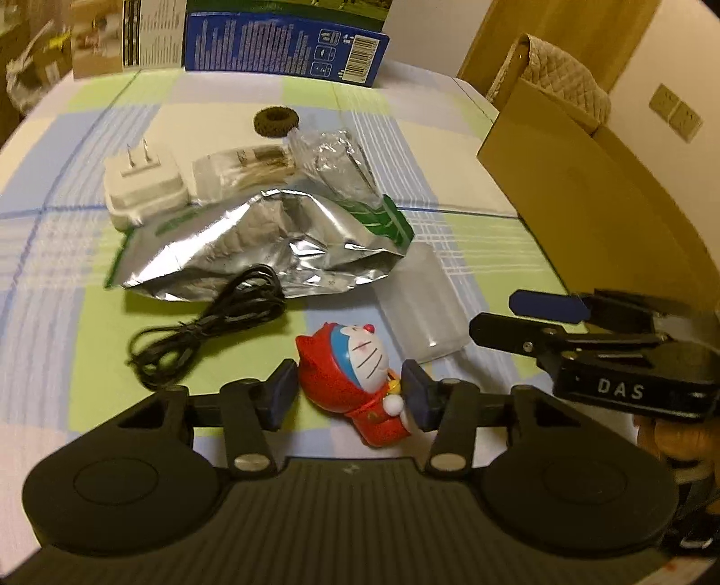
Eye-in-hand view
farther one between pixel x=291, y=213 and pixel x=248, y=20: pixel x=248, y=20
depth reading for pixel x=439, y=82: 56.9 centimeters
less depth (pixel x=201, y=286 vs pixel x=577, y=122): pixel x=201, y=286
